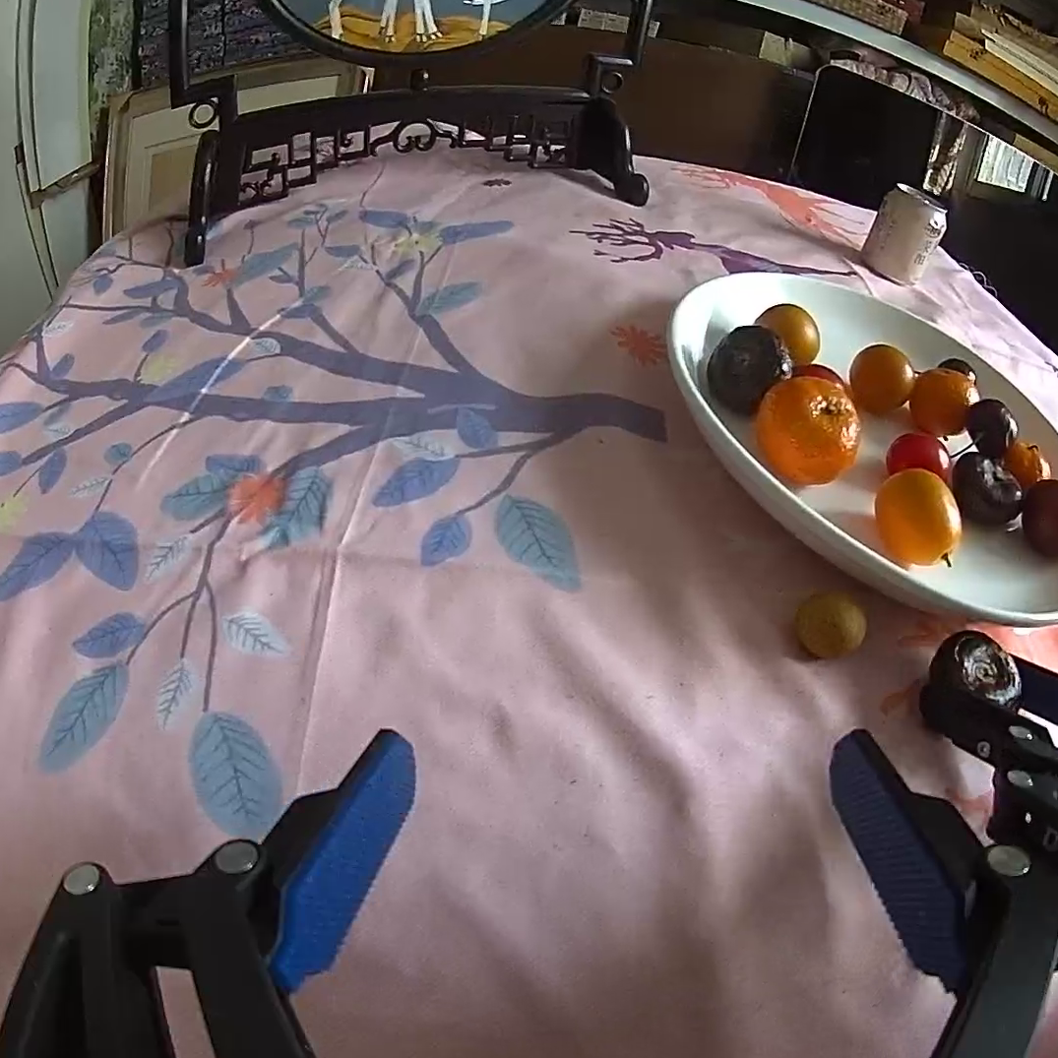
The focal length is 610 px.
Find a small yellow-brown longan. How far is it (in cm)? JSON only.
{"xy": [830, 624], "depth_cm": 19.5}
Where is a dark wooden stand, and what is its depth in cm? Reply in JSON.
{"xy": [424, 135], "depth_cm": 39.9}
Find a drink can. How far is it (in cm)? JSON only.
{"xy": [906, 233], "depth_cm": 44.4}
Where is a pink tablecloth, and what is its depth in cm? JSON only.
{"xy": [473, 637], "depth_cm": 18.5}
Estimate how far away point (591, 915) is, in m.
0.141
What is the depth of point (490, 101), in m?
0.392
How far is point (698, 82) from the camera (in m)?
0.873
